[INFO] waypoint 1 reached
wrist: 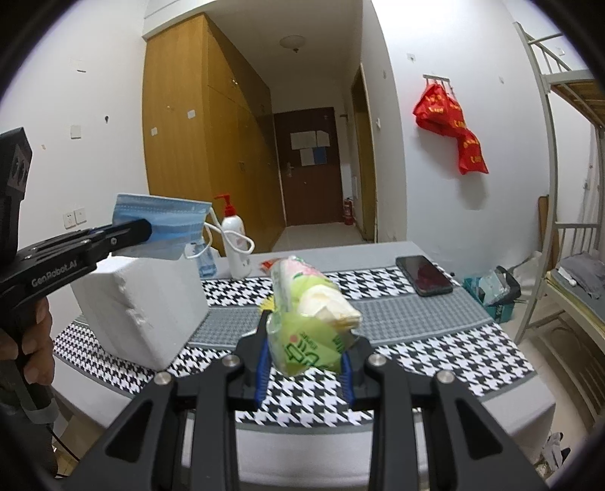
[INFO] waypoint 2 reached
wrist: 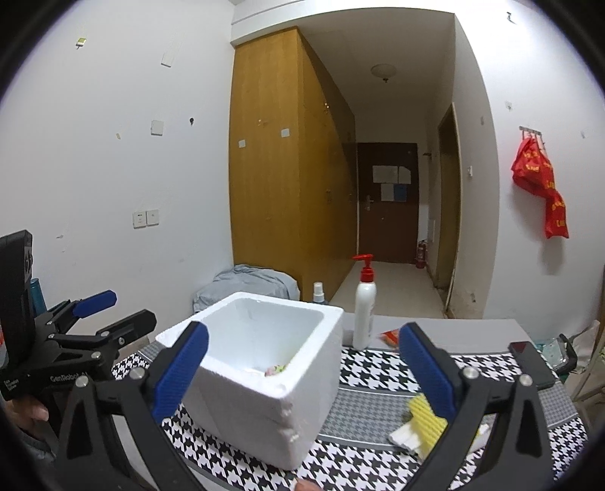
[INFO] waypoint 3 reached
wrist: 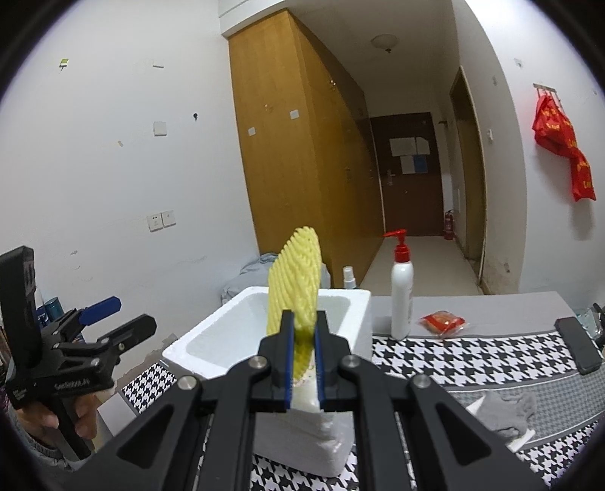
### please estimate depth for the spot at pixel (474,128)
approximately 1.62 m

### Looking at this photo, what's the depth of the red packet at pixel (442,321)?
approximately 0.37 m

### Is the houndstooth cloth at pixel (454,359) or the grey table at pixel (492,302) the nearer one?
the houndstooth cloth

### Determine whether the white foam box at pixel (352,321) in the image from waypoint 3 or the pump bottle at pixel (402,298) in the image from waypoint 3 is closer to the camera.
the white foam box

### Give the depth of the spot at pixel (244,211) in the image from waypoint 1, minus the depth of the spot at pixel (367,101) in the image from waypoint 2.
-0.65 m

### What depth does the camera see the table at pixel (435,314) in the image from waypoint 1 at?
approximately 0.32 m

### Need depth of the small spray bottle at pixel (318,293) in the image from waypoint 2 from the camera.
approximately 0.50 m

